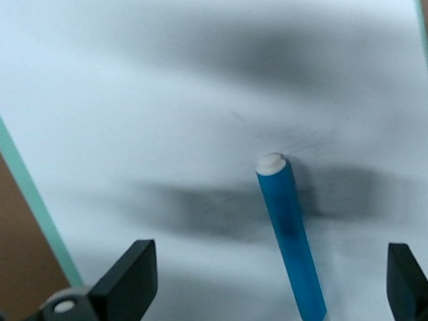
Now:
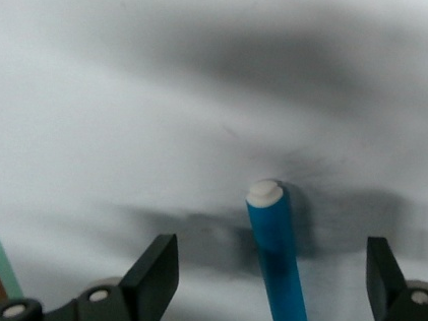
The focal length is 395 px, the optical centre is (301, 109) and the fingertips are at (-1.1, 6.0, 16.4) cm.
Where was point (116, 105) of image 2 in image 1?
[137, 97]
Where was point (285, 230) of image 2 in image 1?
[291, 195]
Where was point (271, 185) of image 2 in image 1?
[276, 157]
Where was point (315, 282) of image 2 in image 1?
[320, 238]
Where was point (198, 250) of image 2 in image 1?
[218, 219]
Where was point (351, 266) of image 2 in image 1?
[348, 223]
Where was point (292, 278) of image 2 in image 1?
[301, 240]
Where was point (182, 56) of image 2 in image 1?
[189, 55]
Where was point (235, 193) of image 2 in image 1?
[247, 167]
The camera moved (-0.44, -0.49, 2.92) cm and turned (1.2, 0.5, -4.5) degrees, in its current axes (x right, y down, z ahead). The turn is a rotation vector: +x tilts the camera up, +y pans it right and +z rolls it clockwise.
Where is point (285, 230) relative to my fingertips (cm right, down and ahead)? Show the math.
Same point in image 1: (291, 195)
Lens distortion: small
Without the rotation = (291, 195) rotated by (-1.2, -0.5, 4.5) degrees = (280, 203)
Parallax in y = 203 - 230 = -27 px
Pixels from centre = 203 - 109 = 94 px
Depth = (focal length * move down - pixels from centre * move ahead) / parallax = (395 * (-0.49) - 94 * 2.92) / (-27) = (-193.55 - 274.48) / (-27) = -468.03 / (-27) = 17.3 cm
Right of the camera = (x - centre x) * depth / focal length = (285 - 301) * 17.3 / 395 = -0.7 cm
Down from the camera = (y - centre y) * depth / focal length = (230 - 109) * 17.3 / 395 = 5.3 cm
From the fingertips = (right, down, depth) - fingertips = (-0.7, 5.3, 17.3) - (-1.1, 6.0, 16.4) = (0.4, -0.7, 0.9) cm
If I closed now, would that point be between the fingertips? maybe
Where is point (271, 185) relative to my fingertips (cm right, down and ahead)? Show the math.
Same point in image 1: (276, 157)
Lens distortion: small
Without the rotation = (276, 157) rotated by (-1.2, -0.5, 4.5) degrees = (268, 163)
Parallax in y = 163 - 185 = -22 px
Pixels from centre = 163 - 109 = 54 px
Depth = (focal length * move down - pixels from centre * move ahead) / parallax = (395 * (-0.49) - 54 * 2.92) / (-22) = (-193.55 - 157.68) / (-22) = -351.23 / (-22) = 16.0 cm
Right of the camera = (x - centre x) * depth / focal length = (271 - 301) * 16.0 / 395 = -1.2 cm
Down from the camera = (y - centre y) * depth / focal length = (185 - 109) * 16.0 / 395 = 3.1 cm
From the fingertips = (right, down, depth) - fingertips = (-1.2, 3.1, 16.0) - (-1.1, 6.0, 16.4) = (-0.1, -2.9, -0.4) cm
If I closed now, would that point be between the fingertips? no
